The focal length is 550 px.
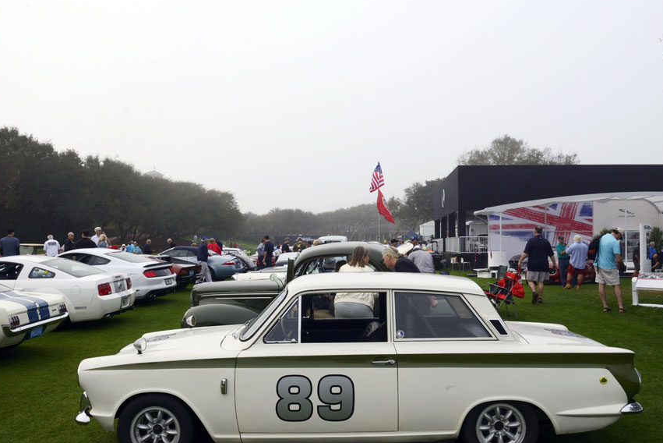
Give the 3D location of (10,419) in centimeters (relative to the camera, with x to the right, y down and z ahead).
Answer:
(-311, 192, 541)

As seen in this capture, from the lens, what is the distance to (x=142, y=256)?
1534 centimetres

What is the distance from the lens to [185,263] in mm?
18038

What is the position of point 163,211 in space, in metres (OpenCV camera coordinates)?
(-17.28, -0.98, 57.72)

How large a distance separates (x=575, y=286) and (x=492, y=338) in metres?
14.9

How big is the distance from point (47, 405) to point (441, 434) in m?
4.21

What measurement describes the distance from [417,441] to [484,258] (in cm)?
2460

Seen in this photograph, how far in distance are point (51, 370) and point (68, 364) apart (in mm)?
326

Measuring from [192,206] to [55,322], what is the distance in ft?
188

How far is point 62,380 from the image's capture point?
6.80 m

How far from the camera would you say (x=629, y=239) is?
71.4 ft

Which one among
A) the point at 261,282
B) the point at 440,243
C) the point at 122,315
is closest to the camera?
the point at 261,282

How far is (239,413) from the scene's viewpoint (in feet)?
13.1

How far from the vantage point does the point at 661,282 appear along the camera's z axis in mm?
11291

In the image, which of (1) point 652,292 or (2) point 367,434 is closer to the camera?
(2) point 367,434

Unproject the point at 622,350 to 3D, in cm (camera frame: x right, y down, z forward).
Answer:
(223, 99, 412)

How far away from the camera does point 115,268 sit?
531 inches

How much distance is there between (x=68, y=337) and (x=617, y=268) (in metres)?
10.7

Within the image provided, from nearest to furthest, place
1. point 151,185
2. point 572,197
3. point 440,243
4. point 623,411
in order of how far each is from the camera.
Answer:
point 623,411 < point 572,197 < point 440,243 < point 151,185

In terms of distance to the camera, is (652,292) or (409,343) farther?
(652,292)

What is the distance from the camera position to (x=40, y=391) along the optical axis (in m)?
6.35

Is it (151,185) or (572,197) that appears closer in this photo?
(572,197)

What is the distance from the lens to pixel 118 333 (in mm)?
9988
